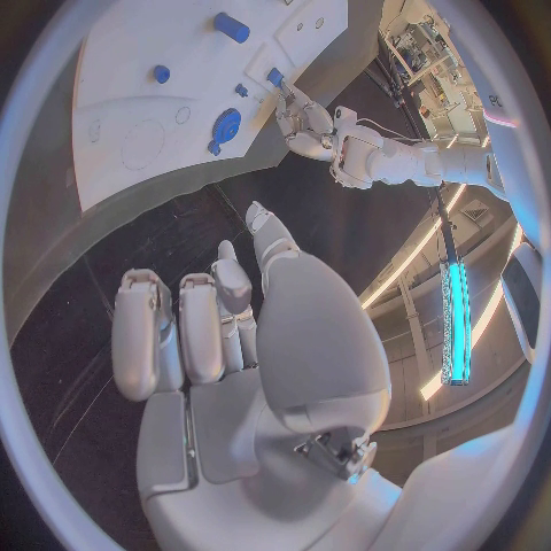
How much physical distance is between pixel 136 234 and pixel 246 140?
1.818ft

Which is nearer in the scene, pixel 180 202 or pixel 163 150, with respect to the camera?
pixel 163 150

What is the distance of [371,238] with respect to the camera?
0.974 metres

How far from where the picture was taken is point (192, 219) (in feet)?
2.443

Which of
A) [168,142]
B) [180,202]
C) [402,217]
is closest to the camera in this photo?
[168,142]

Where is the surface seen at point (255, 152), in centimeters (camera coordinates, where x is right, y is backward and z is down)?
(-4.8, -44.4, -31.9)

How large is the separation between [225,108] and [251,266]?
2.448 ft

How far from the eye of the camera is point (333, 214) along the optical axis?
0.927m

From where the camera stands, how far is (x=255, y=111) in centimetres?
26.6

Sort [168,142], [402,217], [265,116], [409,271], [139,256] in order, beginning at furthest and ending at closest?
[409,271], [402,217], [139,256], [265,116], [168,142]

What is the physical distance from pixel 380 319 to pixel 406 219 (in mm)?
2075

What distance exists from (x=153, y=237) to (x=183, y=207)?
20.7cm

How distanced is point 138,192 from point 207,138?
14.5 cm

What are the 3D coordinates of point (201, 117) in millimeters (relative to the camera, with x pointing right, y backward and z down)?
(-109, -184, -199)

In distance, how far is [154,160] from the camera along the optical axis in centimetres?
17.2

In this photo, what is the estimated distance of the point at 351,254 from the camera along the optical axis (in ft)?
3.375

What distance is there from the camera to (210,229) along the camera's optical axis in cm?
82.1

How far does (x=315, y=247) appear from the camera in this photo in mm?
1016

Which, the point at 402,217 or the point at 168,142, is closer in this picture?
the point at 168,142

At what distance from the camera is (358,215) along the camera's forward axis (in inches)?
36.09

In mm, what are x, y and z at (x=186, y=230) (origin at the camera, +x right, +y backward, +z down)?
(-429, -719, -184)

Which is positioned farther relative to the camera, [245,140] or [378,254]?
[378,254]

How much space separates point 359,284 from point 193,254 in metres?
1.182
